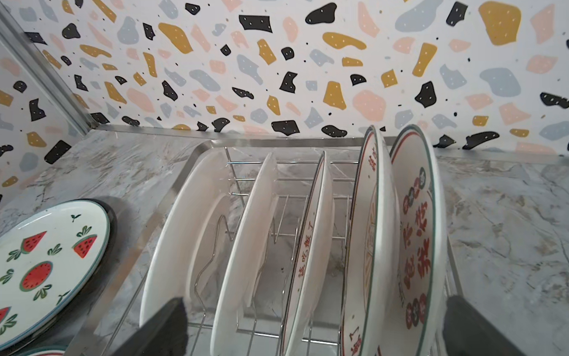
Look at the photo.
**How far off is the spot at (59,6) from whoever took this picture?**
54.3 centimetres

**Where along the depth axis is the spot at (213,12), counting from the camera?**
44.9 centimetres

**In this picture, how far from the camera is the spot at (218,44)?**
48.9 centimetres

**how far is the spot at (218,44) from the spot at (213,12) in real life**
5.1 centimetres

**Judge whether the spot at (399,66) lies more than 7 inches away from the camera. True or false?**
true

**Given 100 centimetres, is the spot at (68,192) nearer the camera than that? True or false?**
true

